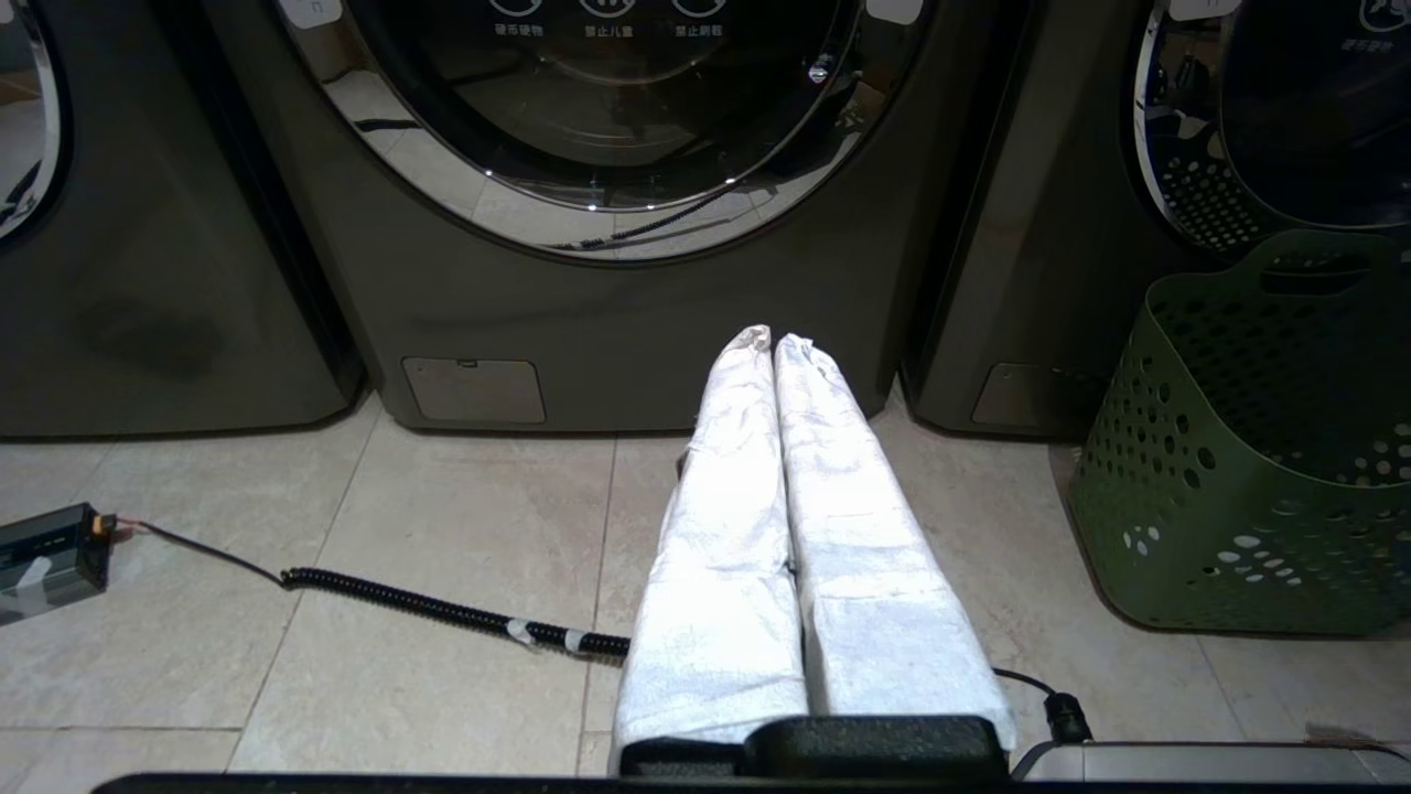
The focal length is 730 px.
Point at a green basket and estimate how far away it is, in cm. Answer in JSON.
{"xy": [1241, 492], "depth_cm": 58.9}
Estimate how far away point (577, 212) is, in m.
0.702
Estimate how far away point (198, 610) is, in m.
0.790
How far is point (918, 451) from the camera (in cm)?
95.9
